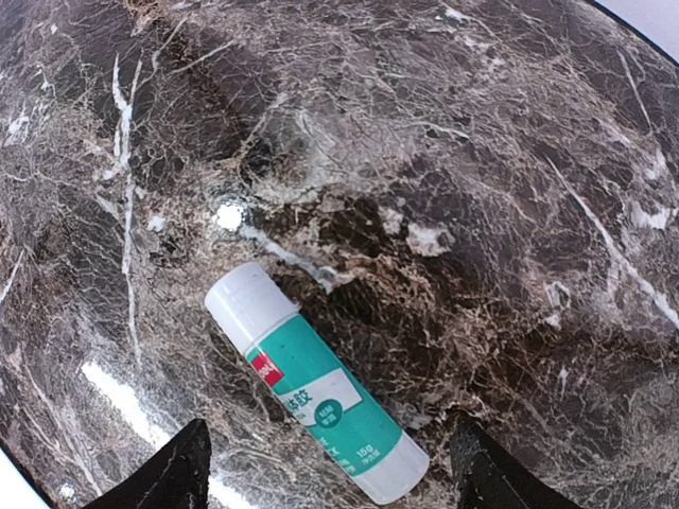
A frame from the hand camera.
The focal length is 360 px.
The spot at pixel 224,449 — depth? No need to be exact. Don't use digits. Twelve centimetres.
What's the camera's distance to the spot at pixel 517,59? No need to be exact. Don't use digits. Thirteen centimetres.
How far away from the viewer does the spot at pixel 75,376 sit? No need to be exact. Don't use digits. Fourteen centimetres.
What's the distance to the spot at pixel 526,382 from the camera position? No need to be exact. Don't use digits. Eleven centimetres.
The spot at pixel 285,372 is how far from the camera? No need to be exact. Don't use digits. Ten centimetres.
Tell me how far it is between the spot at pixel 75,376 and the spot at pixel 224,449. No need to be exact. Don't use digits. Eight centimetres.
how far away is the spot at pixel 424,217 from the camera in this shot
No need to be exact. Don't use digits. Thirteen centimetres.
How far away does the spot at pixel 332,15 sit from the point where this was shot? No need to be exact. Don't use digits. Fifteen centimetres.
